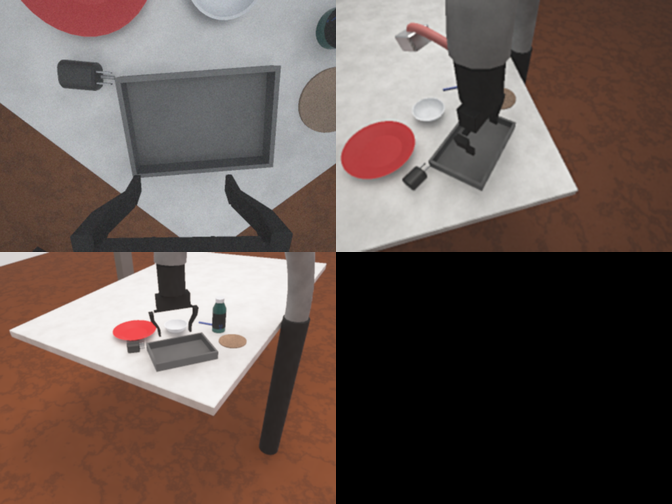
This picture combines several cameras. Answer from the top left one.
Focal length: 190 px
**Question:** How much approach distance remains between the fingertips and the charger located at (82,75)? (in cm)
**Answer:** Approximately 6.1 cm.

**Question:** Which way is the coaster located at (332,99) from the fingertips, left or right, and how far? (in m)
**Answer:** Approximately 0.198 m to the right.

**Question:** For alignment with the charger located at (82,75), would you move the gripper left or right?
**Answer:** My answer: left.

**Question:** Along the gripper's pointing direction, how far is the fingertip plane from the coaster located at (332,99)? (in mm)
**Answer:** Approximately 91 mm.

